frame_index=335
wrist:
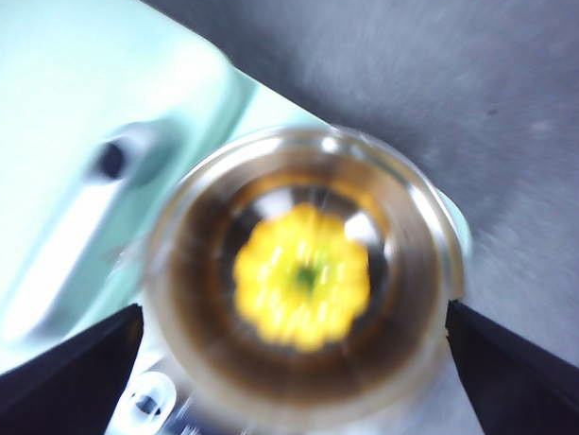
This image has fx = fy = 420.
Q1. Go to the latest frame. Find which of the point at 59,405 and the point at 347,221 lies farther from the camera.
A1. The point at 347,221

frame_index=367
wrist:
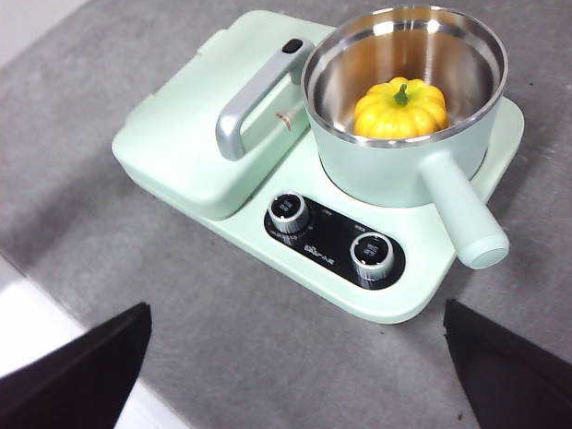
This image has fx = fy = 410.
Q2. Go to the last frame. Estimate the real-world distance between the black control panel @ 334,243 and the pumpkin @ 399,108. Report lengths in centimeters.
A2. 12.6 cm

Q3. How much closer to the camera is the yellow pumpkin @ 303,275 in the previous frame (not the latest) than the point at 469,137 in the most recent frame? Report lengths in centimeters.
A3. 6.7 cm

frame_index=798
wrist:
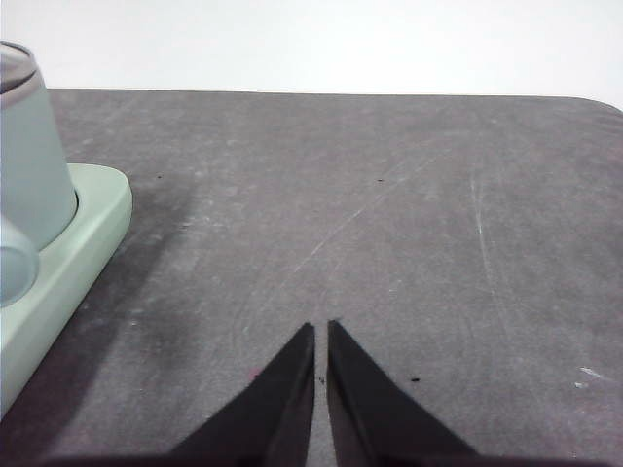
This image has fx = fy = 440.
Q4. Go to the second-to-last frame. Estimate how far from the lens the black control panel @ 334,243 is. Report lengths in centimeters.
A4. 35.3 cm

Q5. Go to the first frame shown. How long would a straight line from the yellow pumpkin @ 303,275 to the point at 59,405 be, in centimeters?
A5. 15.5 cm

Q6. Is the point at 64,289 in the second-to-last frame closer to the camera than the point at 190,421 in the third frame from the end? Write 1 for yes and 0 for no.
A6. 0

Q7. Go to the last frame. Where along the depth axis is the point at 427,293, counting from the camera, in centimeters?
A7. 30.7 cm

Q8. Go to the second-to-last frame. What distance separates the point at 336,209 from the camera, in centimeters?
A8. 37.4 cm

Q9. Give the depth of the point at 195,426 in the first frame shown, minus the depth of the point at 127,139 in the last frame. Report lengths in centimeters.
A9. -23.3 cm

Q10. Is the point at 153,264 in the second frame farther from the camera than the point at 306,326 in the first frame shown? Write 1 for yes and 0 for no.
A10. 1

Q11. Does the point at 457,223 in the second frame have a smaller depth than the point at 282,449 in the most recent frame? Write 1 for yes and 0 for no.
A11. 0

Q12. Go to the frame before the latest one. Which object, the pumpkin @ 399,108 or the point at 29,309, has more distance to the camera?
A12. The point at 29,309

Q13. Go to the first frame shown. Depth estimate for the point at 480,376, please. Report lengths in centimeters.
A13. 10.3 cm

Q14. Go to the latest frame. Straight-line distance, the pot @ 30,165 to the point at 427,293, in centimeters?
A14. 25.3 cm

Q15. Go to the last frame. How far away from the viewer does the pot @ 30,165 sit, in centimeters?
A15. 23.5 cm

